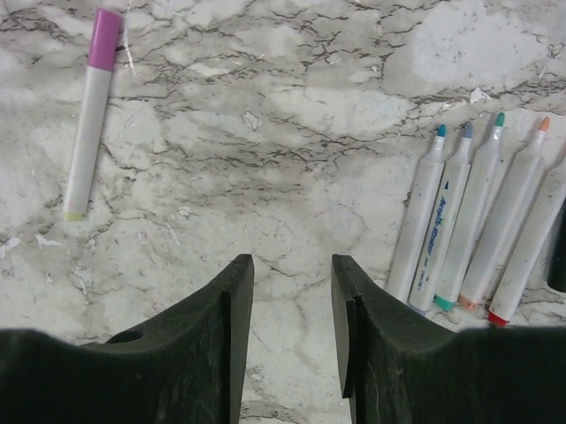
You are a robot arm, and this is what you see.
Distance of the surface at (x=24, y=370) from the lens?
Answer:
34 mm.
Please estimate how far the surface at (x=24, y=370) lies from the surface at (x=442, y=275).
Answer:
211 mm.
How far does the surface at (x=324, y=295) lie from the point of view of this shot?
Answer:
236 mm.
